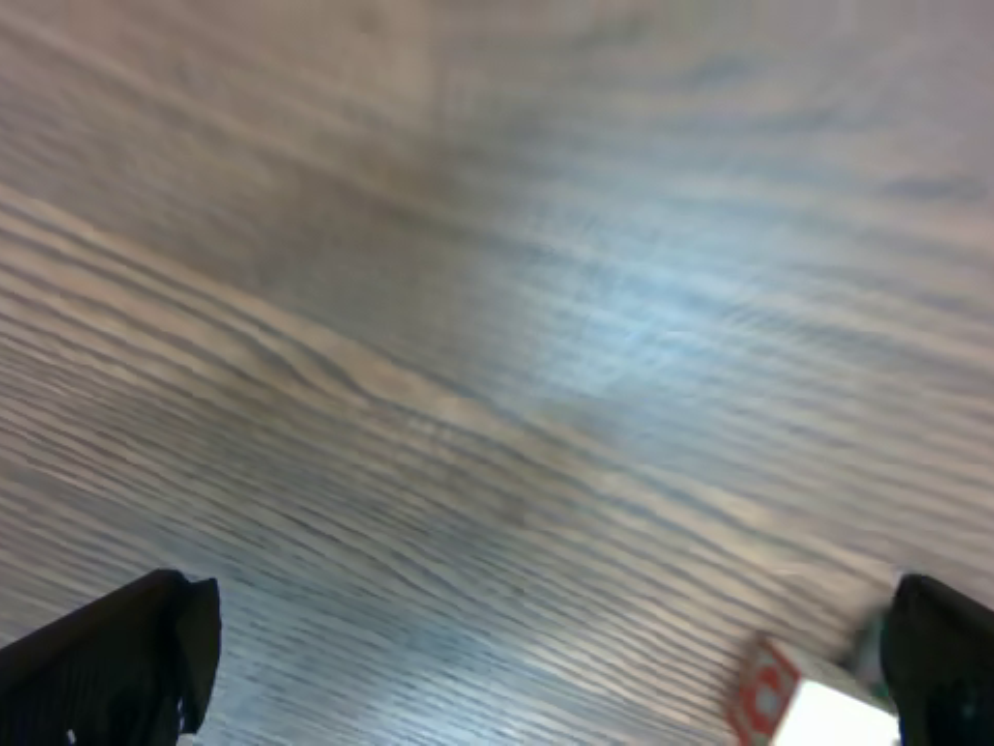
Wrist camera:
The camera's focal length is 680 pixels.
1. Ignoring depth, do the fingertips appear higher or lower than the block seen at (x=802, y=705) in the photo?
higher
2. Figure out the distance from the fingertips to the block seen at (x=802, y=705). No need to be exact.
0.13 m
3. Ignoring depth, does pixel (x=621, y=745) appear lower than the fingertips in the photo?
yes
